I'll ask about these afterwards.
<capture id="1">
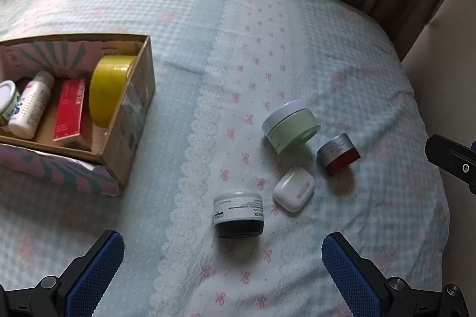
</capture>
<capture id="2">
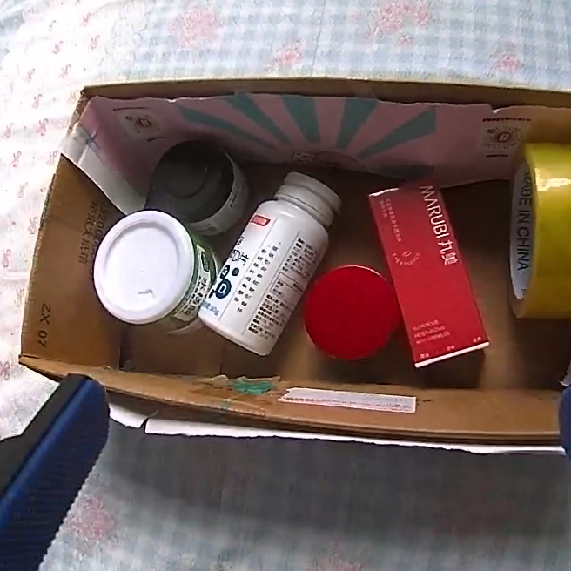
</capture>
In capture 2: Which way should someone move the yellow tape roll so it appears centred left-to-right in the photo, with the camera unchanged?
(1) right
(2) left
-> (2)
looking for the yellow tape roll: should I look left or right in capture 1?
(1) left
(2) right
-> (1)
